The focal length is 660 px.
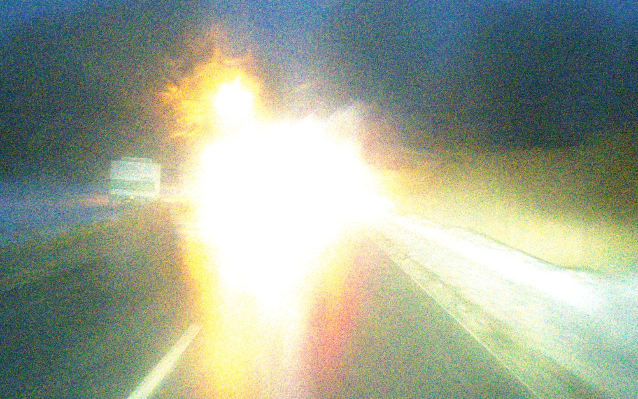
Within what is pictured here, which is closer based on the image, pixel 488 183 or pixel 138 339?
pixel 138 339

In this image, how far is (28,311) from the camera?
806 cm

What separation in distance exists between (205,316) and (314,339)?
175 centimetres

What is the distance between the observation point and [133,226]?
21198 millimetres

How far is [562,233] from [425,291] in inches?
129

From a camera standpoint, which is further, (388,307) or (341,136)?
(341,136)

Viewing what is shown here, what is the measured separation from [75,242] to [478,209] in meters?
10.3

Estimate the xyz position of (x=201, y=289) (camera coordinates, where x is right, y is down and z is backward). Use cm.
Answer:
(-172, 125, -973)

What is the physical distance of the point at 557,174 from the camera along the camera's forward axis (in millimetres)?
11929

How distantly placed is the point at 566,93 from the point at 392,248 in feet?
169

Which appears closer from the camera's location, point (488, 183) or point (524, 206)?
point (524, 206)

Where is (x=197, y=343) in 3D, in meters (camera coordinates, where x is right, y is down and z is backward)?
(-1.21, 1.37, -6.70)

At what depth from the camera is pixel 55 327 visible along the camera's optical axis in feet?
24.0

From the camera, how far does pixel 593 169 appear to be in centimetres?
1033

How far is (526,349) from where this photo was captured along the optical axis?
6091 millimetres

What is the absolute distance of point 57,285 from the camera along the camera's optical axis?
1001cm

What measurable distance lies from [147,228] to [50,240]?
16.6 feet

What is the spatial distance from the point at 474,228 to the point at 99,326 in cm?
1263

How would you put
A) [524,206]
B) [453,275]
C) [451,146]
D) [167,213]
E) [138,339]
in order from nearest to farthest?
[138,339] < [453,275] < [524,206] < [451,146] < [167,213]

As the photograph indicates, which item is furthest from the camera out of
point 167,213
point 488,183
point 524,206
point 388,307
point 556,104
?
point 556,104

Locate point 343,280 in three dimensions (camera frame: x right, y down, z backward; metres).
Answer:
(0.40, 1.27, -10.95)

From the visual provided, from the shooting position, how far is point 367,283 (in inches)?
419

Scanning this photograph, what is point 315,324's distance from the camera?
7489 mm
